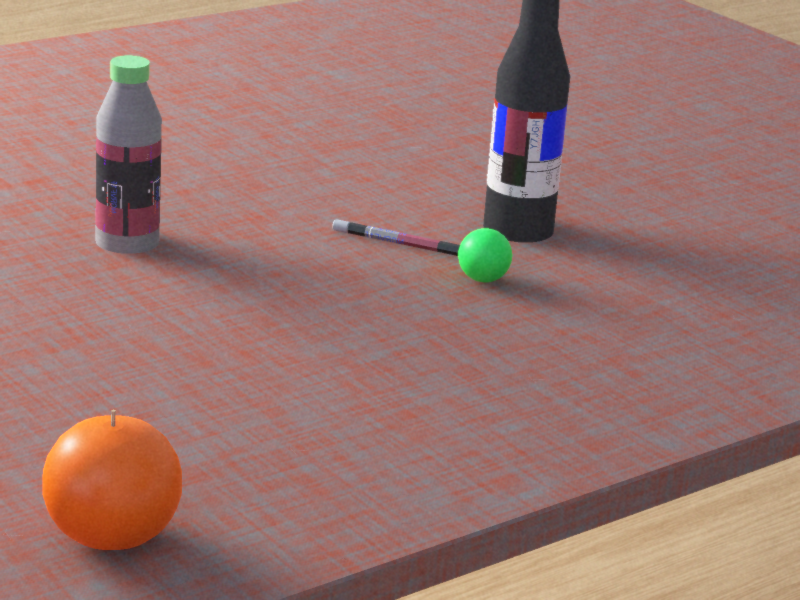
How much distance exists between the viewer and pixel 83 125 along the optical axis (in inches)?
75.53

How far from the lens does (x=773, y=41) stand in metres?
2.304

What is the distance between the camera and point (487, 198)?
174.6cm

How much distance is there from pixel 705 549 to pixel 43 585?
157.3 centimetres

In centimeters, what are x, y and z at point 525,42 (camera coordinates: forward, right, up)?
(168.0, 10.1, 20.8)

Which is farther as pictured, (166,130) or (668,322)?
(166,130)

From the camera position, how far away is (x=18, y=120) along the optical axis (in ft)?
6.295

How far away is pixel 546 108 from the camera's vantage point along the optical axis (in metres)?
1.691

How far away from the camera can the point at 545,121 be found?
5.562 ft

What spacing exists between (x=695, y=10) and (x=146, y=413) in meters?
1.172

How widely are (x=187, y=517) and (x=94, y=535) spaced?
3.42 inches

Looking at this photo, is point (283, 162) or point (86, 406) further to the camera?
point (283, 162)

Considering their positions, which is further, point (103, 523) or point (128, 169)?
point (128, 169)

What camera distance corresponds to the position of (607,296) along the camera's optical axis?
1650 millimetres

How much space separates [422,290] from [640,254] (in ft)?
0.682

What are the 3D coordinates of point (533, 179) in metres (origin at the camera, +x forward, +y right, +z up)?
(1.715, 0.110, 0.099)

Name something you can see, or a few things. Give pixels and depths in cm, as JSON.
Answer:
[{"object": "bottle", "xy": [128, 161], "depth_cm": 162.9}, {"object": "pencil", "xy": [396, 237], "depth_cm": 171.3}]

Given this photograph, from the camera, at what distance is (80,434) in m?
1.237
